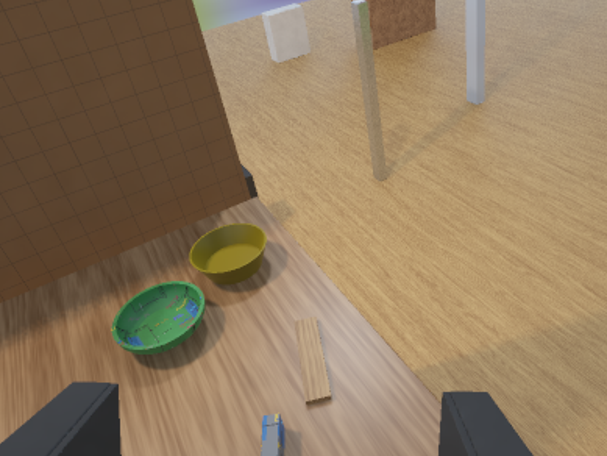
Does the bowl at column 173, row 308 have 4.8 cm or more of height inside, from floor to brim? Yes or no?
no
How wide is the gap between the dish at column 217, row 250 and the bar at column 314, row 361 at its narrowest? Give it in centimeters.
10.2
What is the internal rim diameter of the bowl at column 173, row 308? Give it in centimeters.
9.7
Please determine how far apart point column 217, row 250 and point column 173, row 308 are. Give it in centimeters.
10.9
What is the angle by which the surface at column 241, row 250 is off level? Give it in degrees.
3
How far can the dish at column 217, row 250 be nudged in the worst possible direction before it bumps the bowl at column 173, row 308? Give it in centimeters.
2.0
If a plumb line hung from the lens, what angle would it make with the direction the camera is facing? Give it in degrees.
55
